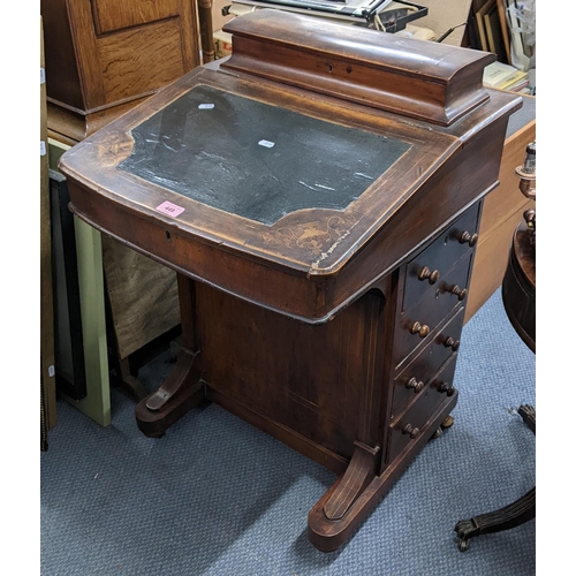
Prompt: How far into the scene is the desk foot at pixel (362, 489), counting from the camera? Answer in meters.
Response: About 1.97 metres.

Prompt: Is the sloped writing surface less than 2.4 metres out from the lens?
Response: Yes.

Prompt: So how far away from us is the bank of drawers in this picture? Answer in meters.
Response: About 1.94 metres.

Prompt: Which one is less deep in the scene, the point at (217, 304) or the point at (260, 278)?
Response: The point at (260, 278).

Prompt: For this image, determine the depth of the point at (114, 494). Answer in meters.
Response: About 2.06 metres.

